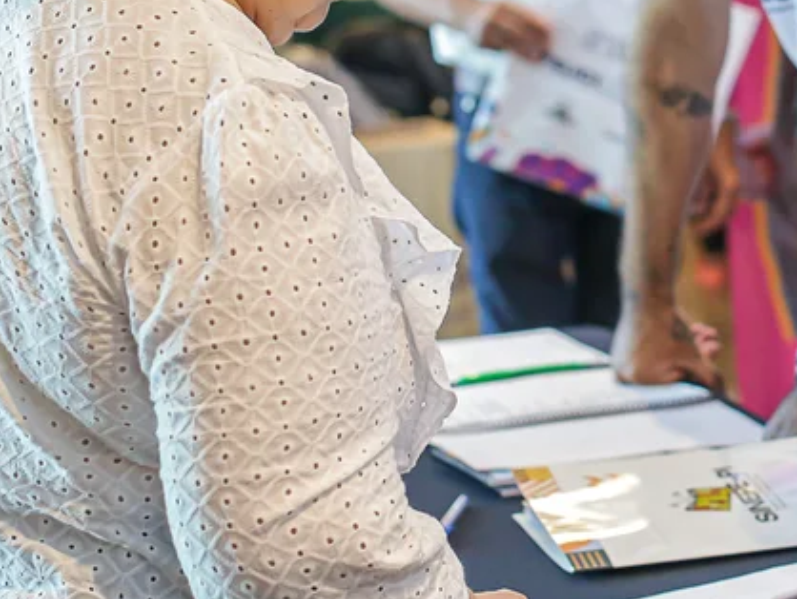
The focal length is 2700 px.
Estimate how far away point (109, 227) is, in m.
1.515
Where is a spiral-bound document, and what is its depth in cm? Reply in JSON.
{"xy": [725, 502], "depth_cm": 203.8}
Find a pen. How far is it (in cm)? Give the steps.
Position in the image: (521, 372)
Opposite edges: (452, 382), (597, 365)
Size in the image = √((597 - 452)² + (382 - 365)²) = 146 px
Real size ≈ 13.0 cm
Distance from the camera = focal length × real size / size in the image = 2700 × 13.0 / 146 = 240.4 cm
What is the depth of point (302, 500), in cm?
151.0
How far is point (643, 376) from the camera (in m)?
2.395
